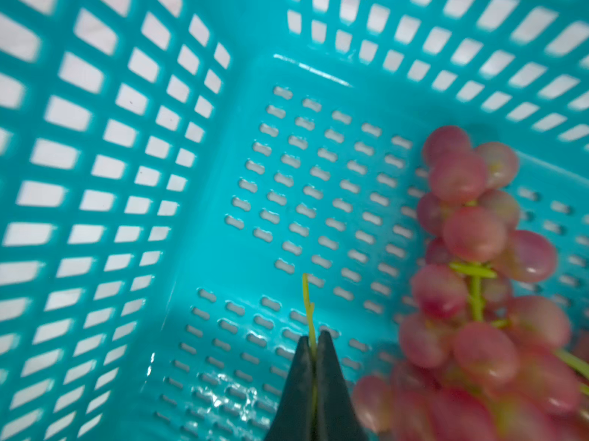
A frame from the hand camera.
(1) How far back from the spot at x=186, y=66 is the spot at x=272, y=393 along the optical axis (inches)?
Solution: 1.1 in
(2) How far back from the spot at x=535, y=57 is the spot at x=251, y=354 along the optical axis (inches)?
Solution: 2.1 in
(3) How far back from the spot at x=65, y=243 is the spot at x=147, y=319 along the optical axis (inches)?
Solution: 1.7 in
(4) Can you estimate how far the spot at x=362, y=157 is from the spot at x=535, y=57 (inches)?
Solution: 2.6 in
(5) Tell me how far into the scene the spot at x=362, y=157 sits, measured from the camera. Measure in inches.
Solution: 4.6 in
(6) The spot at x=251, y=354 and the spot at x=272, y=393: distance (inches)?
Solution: 0.8 in
